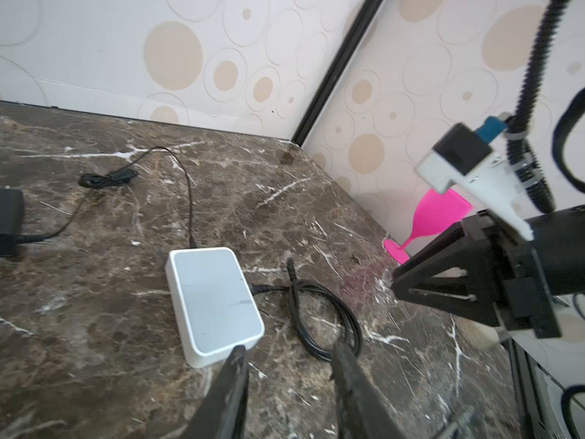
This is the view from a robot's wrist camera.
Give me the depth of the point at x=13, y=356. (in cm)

Somewhere near 15.6 cm.

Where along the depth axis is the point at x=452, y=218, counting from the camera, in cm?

Somewhere near 48.7 cm.

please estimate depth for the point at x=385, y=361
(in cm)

32.0 cm.

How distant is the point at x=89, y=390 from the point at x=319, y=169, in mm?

Around 620 mm, point to point.

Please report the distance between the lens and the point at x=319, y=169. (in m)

Around 0.695 m.

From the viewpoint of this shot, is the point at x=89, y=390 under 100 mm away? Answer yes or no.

no

